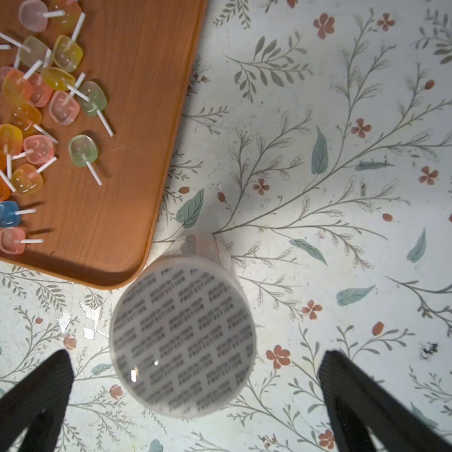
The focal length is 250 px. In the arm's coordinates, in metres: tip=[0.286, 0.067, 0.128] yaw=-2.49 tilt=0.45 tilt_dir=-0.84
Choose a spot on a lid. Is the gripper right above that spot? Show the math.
Lid: at (182, 325)
Where the gripper would land: (201, 366)
Error right in the image ≈ -0.007 m
Error up in the image ≈ 0.015 m
Image right, in the arm's axes = (cos(yaw), sin(yaw)) = (cos(-2.49), sin(-2.49)) = (-0.795, -0.606)
Image up, in the arm's axes = (-sin(yaw), cos(yaw)) = (0.606, -0.795)
Move = error right × image right + error up × image up = -0.007 × (-0.795, -0.606) + 0.015 × (0.606, -0.795) = (0.015, -0.008) m
Goal = tip + move = (0.286, 0.067) + (0.015, -0.008) = (0.301, 0.059) m
Length of the move = √(0.015² + (-0.008)²) = 0.017 m
Lined up (within 0.02 m)? 0.017 < 0.02, so yes
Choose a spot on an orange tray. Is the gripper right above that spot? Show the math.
Orange tray: at (94, 223)
Where the gripper would land: (201, 366)
Error right in the image ≈ -0.094 m
Error up in the image ≈ 0.047 m
Image right, in the arm's axes = (cos(yaw), sin(yaw)) = (cos(-2.49), sin(-2.49)) = (-0.795, -0.606)
Image up, in the arm's axes = (-sin(yaw), cos(yaw)) = (0.606, -0.795)
Move = error right × image right + error up × image up = -0.094 × (-0.795, -0.606) + 0.047 × (0.606, -0.795) = (0.103, 0.020) m
Goal = tip + move = (0.286, 0.067) + (0.103, 0.020) = (0.389, 0.087) m
Length of the move = √(0.103² + 0.020²) = 0.105 m
Lined up (within 0.02 m)? 0.105 ≥ 0.02, so no
